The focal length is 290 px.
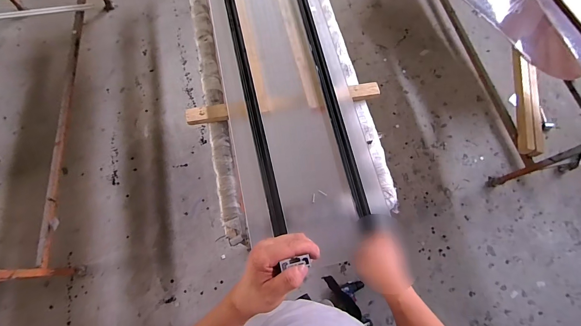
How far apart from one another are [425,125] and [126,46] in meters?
2.12

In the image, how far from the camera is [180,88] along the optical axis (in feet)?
6.31

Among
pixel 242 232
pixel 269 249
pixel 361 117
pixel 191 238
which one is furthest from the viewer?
pixel 191 238

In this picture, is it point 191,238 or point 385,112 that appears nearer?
point 191,238

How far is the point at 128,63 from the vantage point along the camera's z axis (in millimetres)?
2004

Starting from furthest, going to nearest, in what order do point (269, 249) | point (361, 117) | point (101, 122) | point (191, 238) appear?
1. point (101, 122)
2. point (191, 238)
3. point (361, 117)
4. point (269, 249)

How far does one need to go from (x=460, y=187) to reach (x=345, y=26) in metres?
1.39

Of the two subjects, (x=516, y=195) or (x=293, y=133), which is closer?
(x=293, y=133)

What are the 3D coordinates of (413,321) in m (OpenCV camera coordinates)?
(0.222, 0.286, 0.521)

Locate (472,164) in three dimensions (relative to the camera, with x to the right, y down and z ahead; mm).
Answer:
(1118, 10, 1775)

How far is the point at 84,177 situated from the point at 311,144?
1.52 metres

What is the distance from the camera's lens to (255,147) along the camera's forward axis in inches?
32.73

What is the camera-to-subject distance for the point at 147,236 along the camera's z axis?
1613 millimetres

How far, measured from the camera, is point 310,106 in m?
0.89

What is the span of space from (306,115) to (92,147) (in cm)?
154.5

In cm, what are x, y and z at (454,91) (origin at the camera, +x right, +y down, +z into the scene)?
(109.6, -48.2, 193.7)

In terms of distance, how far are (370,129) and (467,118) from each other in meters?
1.34

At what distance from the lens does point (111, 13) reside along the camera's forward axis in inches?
84.25

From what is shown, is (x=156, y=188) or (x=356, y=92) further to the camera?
(x=156, y=188)

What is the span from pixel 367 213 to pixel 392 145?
117.5cm

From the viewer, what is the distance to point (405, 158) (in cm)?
178.8

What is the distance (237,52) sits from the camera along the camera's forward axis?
37.10 inches

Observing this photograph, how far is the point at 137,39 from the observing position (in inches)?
81.59
